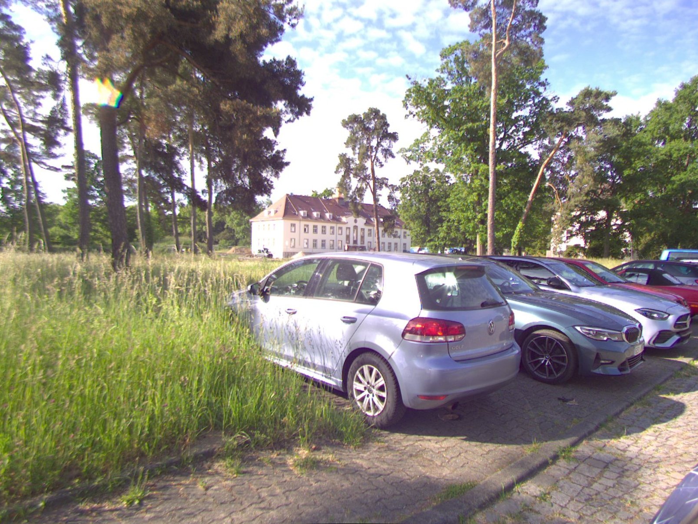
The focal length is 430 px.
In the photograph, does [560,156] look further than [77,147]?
Yes

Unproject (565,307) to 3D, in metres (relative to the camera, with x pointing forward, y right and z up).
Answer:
(5.21, 2.63, -0.53)

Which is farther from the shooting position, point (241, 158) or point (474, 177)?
point (474, 177)

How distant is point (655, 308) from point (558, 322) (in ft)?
9.67

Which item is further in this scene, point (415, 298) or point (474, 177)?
point (474, 177)

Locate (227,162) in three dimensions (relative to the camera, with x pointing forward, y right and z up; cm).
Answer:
(1210, -338, 267)

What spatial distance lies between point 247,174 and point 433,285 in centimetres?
598

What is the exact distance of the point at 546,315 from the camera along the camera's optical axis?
17.1ft

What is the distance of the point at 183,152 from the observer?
11888 millimetres

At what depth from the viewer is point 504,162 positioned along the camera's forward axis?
5912 cm

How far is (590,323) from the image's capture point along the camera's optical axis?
4.94 meters

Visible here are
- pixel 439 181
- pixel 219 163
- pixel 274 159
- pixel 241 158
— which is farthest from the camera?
pixel 439 181

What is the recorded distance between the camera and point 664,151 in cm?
6057

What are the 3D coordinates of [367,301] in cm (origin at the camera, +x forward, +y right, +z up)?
(396, 17, -35)

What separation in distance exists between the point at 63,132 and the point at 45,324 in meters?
4.54

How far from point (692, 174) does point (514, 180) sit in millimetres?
25868

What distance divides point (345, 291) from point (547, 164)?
52980mm

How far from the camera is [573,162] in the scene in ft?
159

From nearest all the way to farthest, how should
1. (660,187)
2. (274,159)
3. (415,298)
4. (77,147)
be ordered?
(415,298)
(274,159)
(77,147)
(660,187)

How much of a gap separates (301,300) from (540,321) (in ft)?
9.61

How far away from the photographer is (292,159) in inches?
377

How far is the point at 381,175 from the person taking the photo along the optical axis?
62606 mm

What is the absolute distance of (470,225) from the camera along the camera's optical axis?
52.4m
